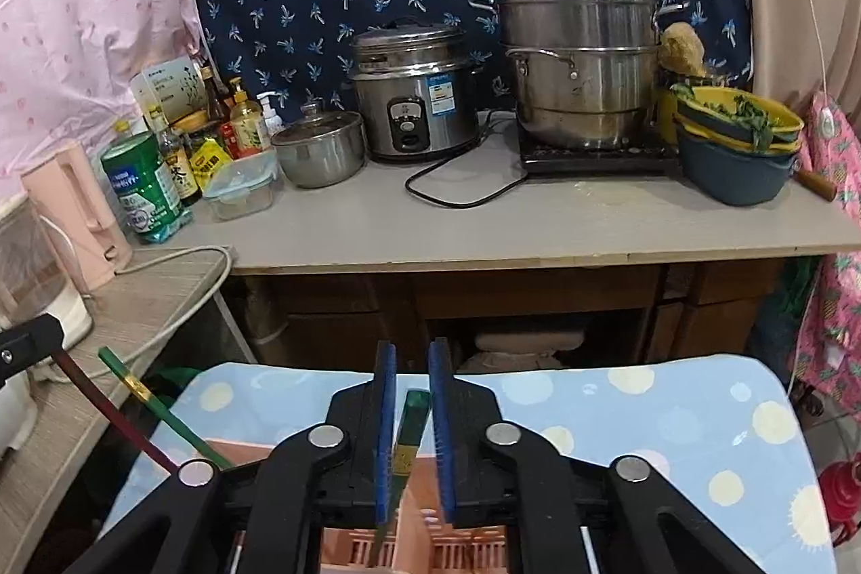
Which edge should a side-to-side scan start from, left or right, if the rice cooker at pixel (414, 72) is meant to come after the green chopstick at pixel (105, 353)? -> Left
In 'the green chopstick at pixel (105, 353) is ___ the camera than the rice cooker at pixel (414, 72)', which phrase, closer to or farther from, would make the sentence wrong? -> Farther from
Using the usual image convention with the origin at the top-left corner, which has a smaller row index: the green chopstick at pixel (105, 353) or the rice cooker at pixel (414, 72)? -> The rice cooker
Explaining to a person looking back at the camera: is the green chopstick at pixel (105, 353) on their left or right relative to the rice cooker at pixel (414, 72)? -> Right
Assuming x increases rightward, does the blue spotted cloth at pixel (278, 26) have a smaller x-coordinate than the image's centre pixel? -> Yes
